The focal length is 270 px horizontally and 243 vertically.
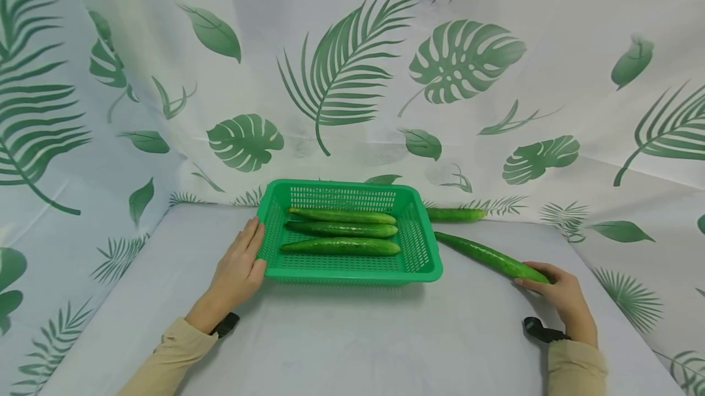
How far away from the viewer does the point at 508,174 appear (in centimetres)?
55.4

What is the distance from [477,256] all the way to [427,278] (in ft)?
0.640

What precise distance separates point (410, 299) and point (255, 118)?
489 mm

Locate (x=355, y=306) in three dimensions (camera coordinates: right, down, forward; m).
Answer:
(0.026, 0.230, 0.509)

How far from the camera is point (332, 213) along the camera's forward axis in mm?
625

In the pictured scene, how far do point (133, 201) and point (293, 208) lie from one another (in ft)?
1.040

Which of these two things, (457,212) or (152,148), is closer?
(152,148)

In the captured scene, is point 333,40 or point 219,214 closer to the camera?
point 333,40

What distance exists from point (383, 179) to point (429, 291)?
28.3 centimetres

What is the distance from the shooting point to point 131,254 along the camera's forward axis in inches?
21.32

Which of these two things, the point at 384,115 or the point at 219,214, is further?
the point at 219,214

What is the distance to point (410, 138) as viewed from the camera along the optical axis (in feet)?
1.675

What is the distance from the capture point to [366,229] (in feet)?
1.957

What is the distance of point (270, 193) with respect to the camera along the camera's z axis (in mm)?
586

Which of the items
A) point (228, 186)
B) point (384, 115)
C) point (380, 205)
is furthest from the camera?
point (380, 205)

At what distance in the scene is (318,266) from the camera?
565mm

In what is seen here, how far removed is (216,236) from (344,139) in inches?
14.99

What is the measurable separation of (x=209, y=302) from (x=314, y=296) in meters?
0.194

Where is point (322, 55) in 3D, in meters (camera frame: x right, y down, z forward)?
(-0.028, -0.234, 0.393)

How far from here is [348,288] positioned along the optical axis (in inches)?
20.91

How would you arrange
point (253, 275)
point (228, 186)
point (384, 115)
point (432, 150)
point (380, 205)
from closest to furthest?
1. point (253, 275)
2. point (384, 115)
3. point (432, 150)
4. point (228, 186)
5. point (380, 205)

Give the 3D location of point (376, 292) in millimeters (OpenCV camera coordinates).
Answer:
(69, 208, 531)

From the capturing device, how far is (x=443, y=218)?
0.650m
